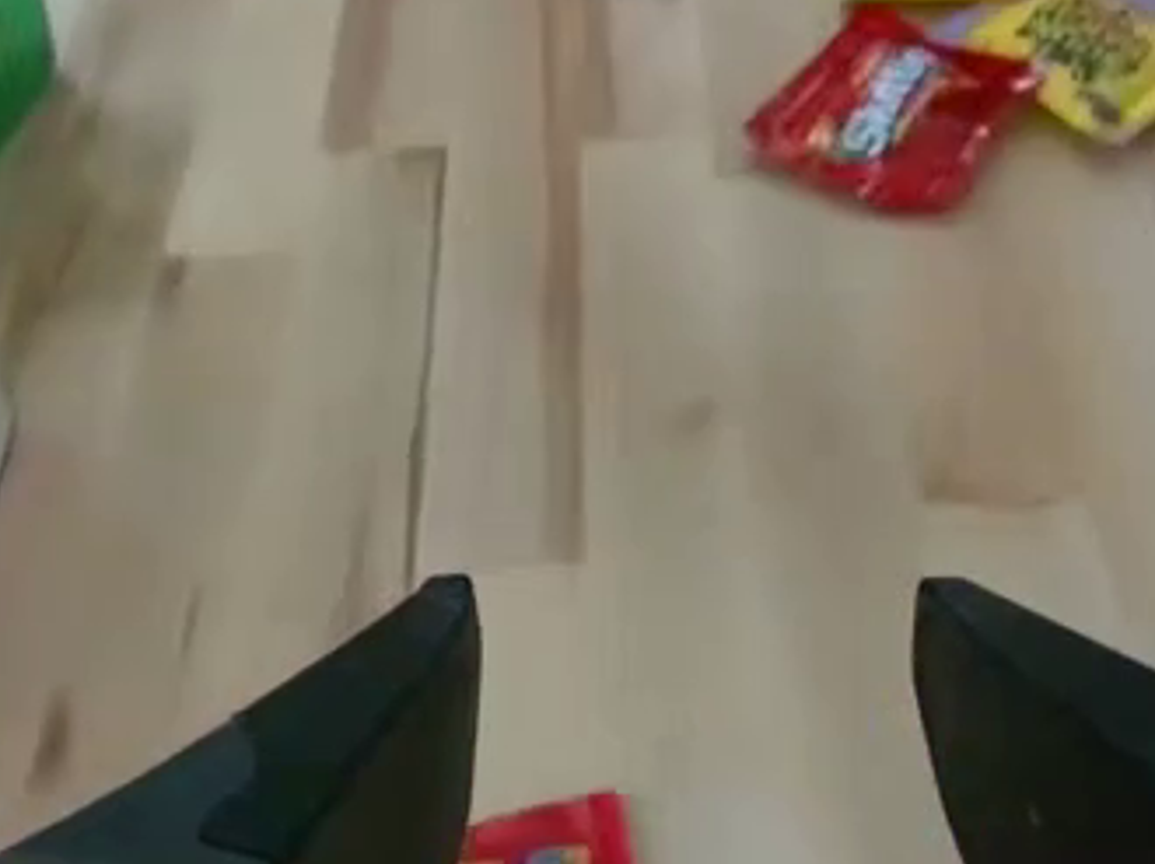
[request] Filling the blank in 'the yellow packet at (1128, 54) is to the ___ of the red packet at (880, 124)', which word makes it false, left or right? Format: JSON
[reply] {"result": "left"}
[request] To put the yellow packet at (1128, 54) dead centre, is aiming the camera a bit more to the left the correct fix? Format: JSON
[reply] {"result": "no"}
